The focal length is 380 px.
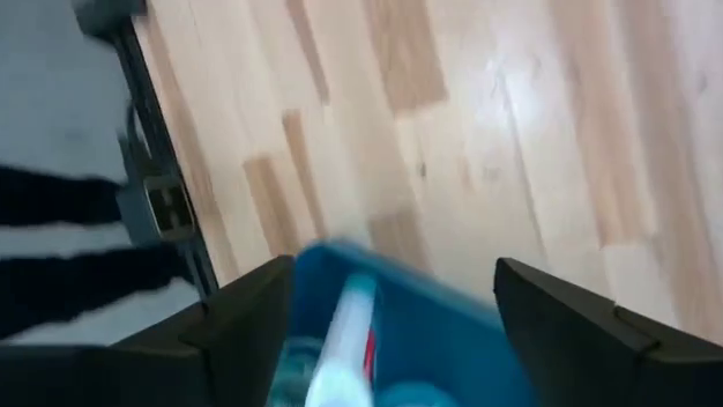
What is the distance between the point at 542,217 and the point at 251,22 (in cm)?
28.3

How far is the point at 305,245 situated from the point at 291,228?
0.019m

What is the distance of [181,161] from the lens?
1.058ft

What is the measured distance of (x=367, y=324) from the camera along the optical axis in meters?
0.235

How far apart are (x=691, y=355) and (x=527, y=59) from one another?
0.281 metres

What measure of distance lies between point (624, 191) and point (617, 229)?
31mm

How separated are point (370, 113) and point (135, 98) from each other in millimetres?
201

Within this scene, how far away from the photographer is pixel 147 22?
1.019 ft

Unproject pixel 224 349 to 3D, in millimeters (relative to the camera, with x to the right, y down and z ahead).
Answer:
(-24, 25, 65)

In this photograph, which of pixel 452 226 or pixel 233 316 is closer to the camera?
pixel 233 316

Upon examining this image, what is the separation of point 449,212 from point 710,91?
0.212 metres

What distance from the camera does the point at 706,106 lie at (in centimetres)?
28.3

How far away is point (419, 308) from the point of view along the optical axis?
1.050 feet

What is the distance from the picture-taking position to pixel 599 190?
29.7 centimetres

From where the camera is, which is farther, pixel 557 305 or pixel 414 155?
pixel 414 155

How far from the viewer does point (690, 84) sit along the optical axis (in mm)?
283

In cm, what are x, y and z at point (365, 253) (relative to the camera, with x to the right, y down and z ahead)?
(0.3, 4.3, 31.9)

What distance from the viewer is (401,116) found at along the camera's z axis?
0.303m

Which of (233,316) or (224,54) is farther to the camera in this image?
(224,54)

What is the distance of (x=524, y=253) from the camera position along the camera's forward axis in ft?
1.010

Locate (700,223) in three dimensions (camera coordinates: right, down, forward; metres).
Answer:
(0.267, 0.016, 0.294)
